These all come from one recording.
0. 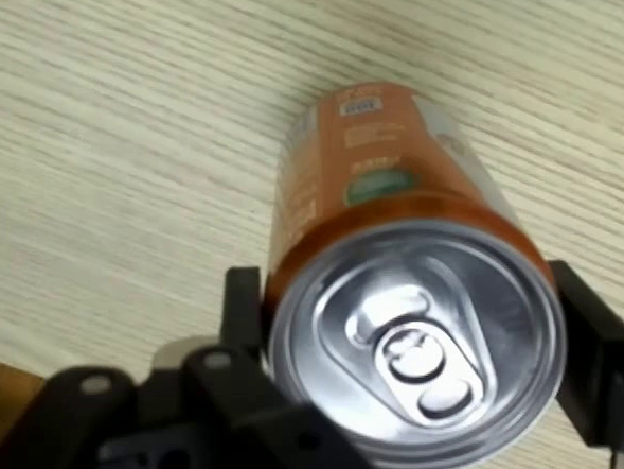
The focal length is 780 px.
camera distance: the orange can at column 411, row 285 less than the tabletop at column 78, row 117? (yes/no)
yes
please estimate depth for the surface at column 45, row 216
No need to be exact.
27 centimeters
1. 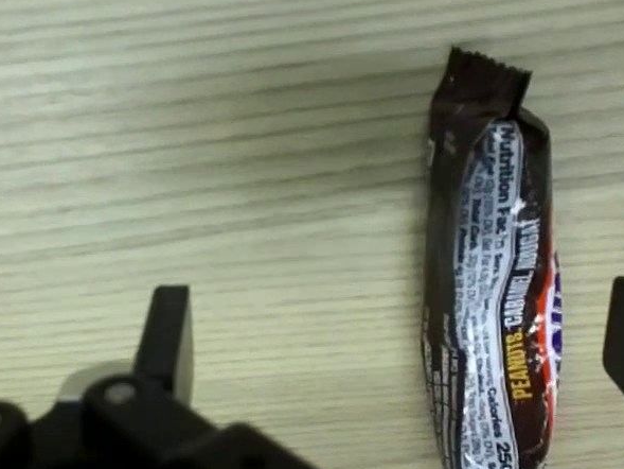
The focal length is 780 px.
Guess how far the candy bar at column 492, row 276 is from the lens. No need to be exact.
21 centimeters
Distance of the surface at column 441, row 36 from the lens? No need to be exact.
21 centimeters
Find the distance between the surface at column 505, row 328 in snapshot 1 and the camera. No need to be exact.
21 centimeters
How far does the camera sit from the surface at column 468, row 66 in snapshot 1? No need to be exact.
20 centimeters
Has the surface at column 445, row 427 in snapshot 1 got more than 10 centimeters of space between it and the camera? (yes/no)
yes
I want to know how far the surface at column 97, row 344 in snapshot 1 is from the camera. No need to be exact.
23 centimeters
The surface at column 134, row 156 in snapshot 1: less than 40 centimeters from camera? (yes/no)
yes
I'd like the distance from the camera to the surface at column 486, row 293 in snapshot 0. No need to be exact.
14 centimeters
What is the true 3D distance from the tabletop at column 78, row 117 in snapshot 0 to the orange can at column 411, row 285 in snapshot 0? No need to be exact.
15 centimeters
